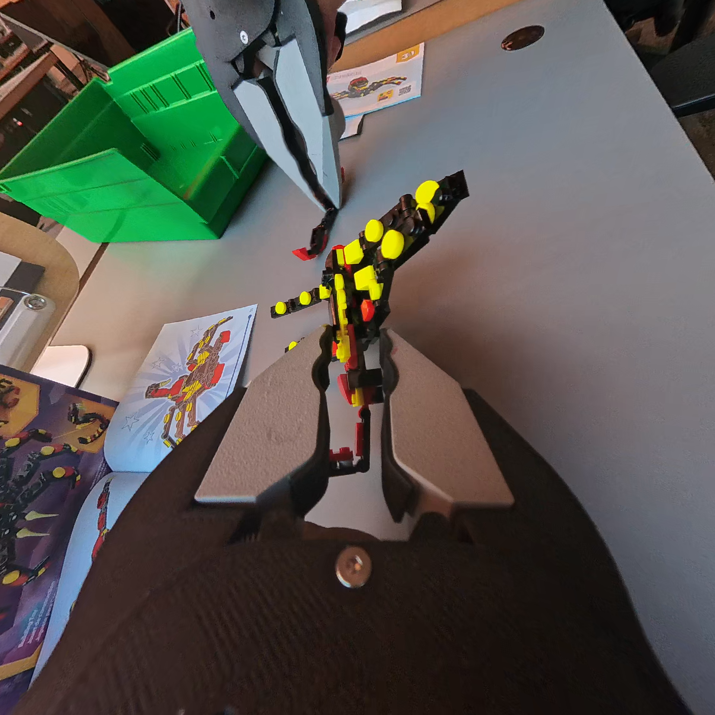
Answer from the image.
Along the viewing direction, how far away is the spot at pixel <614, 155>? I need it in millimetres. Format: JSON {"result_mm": 189}
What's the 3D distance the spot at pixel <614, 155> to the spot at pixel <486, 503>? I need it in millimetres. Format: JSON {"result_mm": 243}
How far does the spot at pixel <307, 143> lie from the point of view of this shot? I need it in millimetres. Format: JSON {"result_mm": 221}
